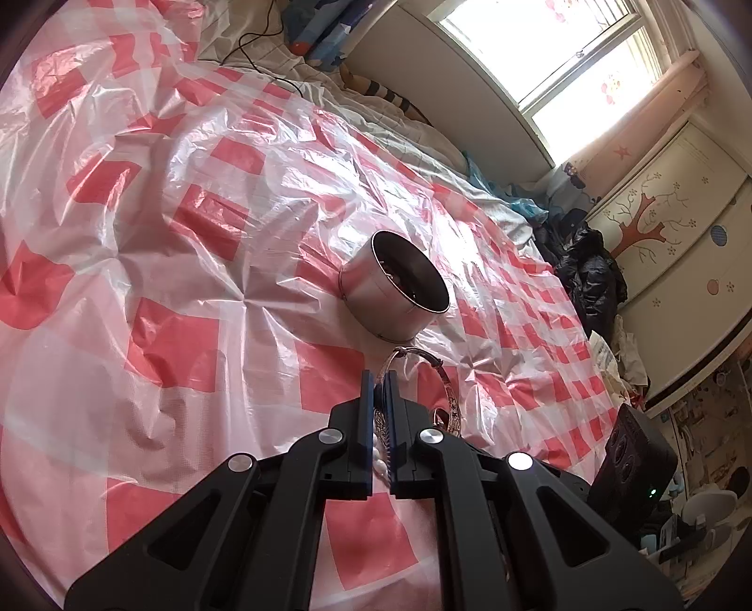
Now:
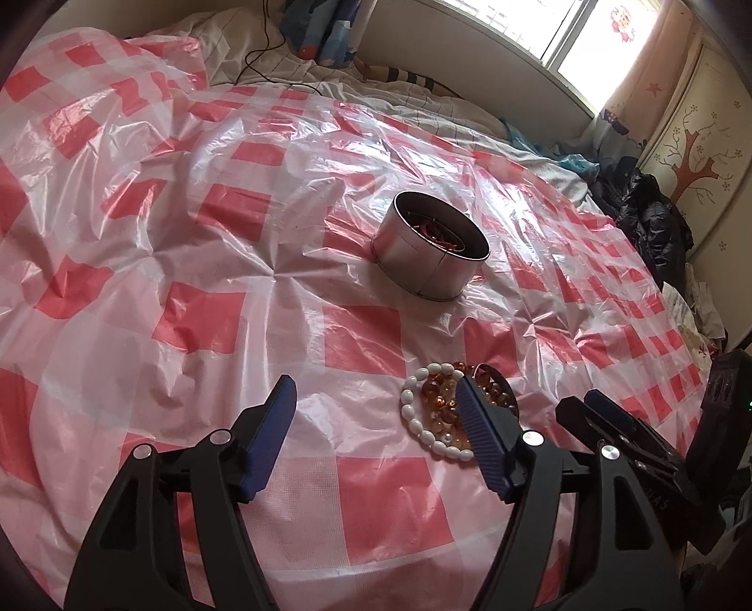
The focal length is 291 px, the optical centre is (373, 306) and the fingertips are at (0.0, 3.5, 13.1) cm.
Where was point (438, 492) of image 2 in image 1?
[401, 522]
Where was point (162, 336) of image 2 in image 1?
[133, 365]
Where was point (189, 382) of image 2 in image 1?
[169, 423]
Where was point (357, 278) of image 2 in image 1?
[327, 316]
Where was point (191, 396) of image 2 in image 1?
[172, 439]
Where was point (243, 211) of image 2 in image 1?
[220, 224]
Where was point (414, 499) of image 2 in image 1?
[383, 530]
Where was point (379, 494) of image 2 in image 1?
[357, 527]
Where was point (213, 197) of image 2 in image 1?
[190, 200]
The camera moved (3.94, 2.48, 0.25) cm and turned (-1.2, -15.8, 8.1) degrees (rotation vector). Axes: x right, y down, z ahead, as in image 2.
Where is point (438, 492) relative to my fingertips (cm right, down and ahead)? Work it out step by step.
Match in image 1: (401, 522)
Lens distortion: large, but it mostly cancels out here
With the camera's turn undone = (401, 522) rotated by (1.2, 15.8, -8.1) degrees = (518, 518)
Disparity in x = 518 - 438 = 80 px
Pixels from centre = 518 - 373 = 145 px
Depth = (focal length * move right - pixels from centre * move ahead) / disparity = (291 * 3.94 - 145 * 0.25) / 80 = (1146.54 - 36.25) / 80 = 1110.29 / 80 = 13.9 cm
Right of the camera ~ 3.8 cm
Down from the camera ~ 10.7 cm
Offset = (right, down, depth) - fingertips = (3.8, 10.7, 13.9) - (0.0, 3.5, 13.1) = (3.8, 7.2, 0.8) cm
Would closing now pinch that exact spot? no
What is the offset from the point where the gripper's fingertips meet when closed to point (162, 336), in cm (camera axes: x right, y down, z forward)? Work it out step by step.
Match in image 1: (133, 365)
Lens distortion: large, but it mostly cancels out here
With the camera's turn undone = (133, 365) rotated by (1.2, 15.8, -8.1) degrees = (254, 373)
Disparity in x = 254 - 162 = 92 px
Pixels from centre = 254 - 373 = -119 px
Depth = (focal length * move right - pixels from centre * move ahead) / disparity = (291 * 3.94 - (-119) * 0.25) / 92 = (1146.54 - (-29.75)) / 92 = 1176.29 / 92 = 12.8 cm
Right of the camera ~ -11.6 cm
Down from the camera ~ 1.7 cm
Offset = (right, down, depth) - fingertips = (-11.6, 1.7, 12.8) - (0.0, 3.5, 13.1) = (-11.6, -1.8, -0.3) cm
Would closing now pinch that exact spot? no
